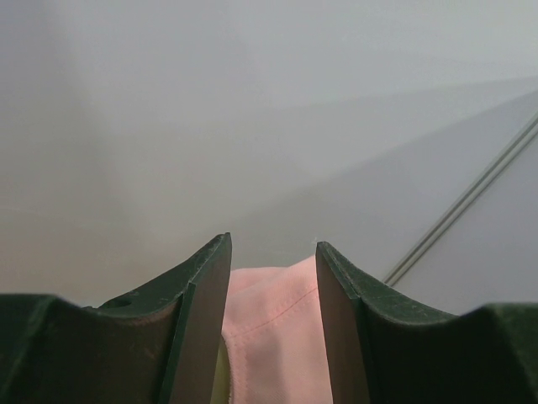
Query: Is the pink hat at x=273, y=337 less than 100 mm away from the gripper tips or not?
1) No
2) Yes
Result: 2) Yes
